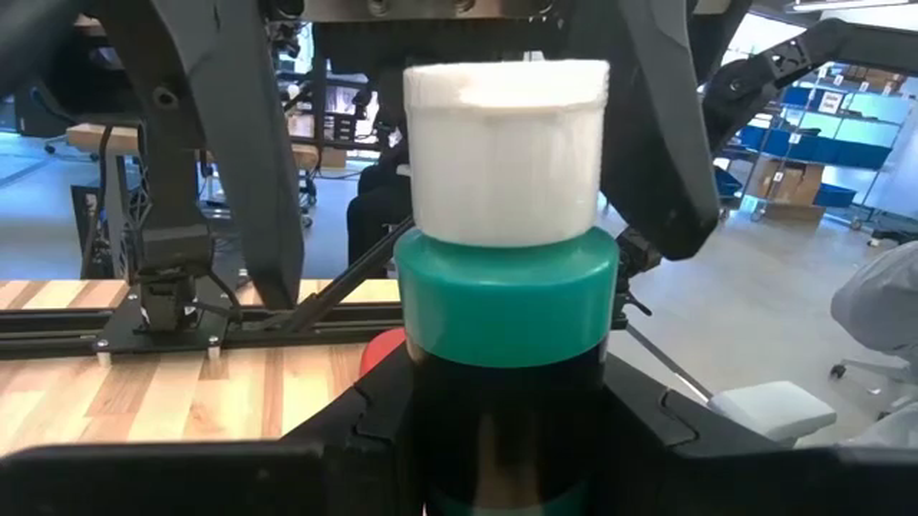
How far above or below the gripper's pointing line is the teal paint bottle located at (505, 293) in the wrist camera image?
a. up by 31 millimetres
b. down by 31 millimetres
a.

So how far away from us is the teal paint bottle located at (505, 293) in this picture?
a. 29 millimetres
b. 6 millimetres
c. 60 millimetres
d. 14 millimetres
c.

